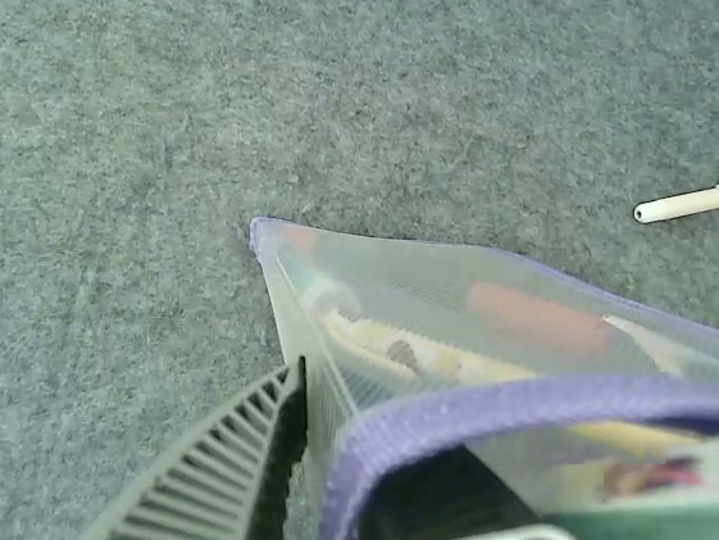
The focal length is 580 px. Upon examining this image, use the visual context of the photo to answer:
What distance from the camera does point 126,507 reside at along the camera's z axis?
88 mm

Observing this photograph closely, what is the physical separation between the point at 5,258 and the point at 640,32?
387 mm

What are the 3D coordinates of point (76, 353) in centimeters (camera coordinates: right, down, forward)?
(-12.4, 3.6, 25.3)

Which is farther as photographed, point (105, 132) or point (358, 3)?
point (358, 3)

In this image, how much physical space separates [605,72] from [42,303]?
0.34 meters

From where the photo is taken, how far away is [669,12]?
1.272 feet

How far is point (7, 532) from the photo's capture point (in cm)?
22.8

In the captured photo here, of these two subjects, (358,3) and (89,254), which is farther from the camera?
(358,3)

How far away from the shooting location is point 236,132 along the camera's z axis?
298 mm

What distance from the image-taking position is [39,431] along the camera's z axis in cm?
24.1

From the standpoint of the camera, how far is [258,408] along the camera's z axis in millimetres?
120

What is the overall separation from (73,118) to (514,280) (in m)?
0.23

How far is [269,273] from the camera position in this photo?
274 millimetres

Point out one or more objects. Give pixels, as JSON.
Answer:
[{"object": "pouch", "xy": [486, 325]}]

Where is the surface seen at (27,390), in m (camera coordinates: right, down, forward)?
(-0.141, 0.051, 0.244)

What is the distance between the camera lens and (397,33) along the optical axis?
33.7 centimetres

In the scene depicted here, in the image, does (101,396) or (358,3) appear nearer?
(101,396)

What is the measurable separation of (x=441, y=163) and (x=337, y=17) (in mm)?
103
